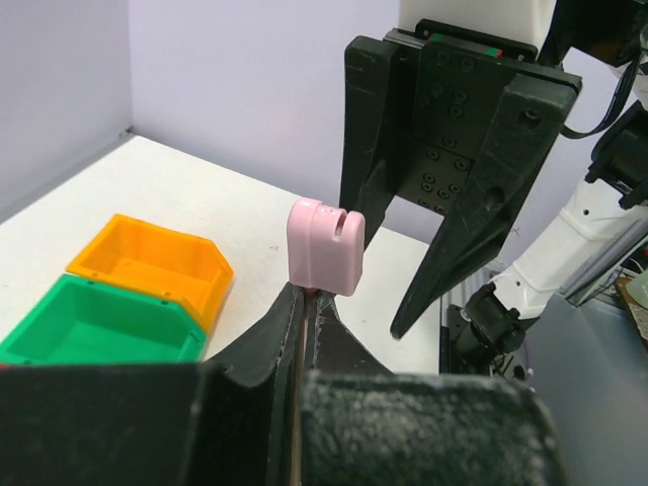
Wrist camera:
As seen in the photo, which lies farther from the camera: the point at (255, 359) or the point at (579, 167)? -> The point at (579, 167)
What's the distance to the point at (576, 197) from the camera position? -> 459 millimetres
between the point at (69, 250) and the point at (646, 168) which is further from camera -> The point at (69, 250)
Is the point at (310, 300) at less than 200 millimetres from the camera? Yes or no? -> Yes
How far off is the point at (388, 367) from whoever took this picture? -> 594 millimetres
